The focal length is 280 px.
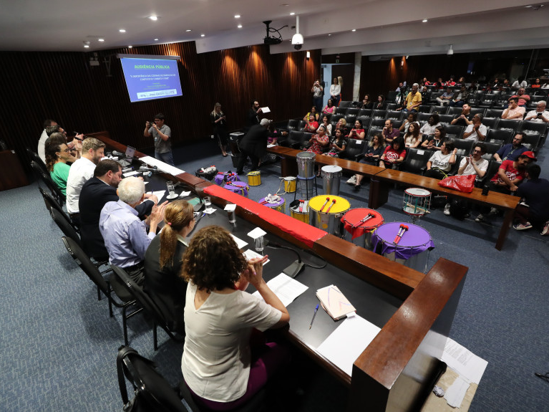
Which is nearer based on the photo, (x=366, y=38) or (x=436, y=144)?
(x=436, y=144)

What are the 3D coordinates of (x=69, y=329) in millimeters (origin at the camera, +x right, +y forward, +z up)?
(-1926, 2690, -1158)

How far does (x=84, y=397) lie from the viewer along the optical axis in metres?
2.10

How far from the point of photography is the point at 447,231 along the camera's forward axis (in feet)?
13.1

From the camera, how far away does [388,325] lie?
131 centimetres

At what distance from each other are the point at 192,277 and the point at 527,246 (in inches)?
169

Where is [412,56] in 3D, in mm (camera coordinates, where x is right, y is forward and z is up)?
(9324, 18542, 10023)

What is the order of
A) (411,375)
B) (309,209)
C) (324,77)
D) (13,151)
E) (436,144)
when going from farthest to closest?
(324,77) → (13,151) → (436,144) → (309,209) → (411,375)

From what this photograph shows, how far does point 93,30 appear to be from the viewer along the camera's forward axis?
4.29 meters

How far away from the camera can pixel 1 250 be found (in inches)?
160

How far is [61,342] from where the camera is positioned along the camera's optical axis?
8.39 ft

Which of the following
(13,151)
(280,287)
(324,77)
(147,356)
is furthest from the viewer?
(324,77)

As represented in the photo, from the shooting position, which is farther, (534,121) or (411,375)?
(534,121)

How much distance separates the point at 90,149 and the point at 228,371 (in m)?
3.38

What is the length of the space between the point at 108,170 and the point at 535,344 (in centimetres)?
411

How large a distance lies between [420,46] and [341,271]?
1304 cm

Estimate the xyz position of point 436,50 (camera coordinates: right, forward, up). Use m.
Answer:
(8.18, 13.79, 7.80)

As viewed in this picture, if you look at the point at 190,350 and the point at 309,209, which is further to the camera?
the point at 309,209

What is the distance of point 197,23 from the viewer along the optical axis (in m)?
4.94

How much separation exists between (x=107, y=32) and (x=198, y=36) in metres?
3.10

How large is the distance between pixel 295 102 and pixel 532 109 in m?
8.44

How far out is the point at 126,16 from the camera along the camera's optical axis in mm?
3494

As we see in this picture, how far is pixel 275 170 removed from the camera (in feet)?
22.2
